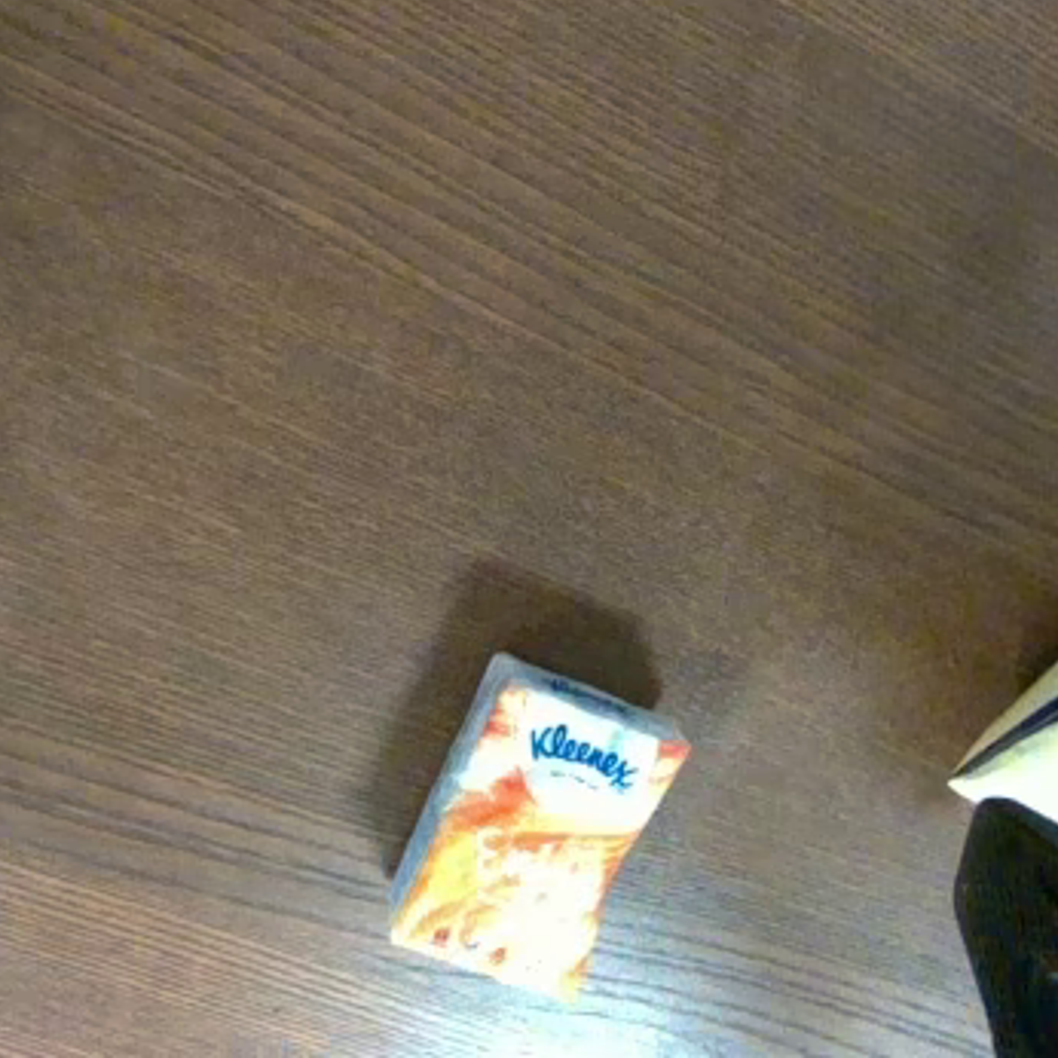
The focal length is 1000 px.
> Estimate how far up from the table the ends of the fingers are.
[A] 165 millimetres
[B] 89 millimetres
A
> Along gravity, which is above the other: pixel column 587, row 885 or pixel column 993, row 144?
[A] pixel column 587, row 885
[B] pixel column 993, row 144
A
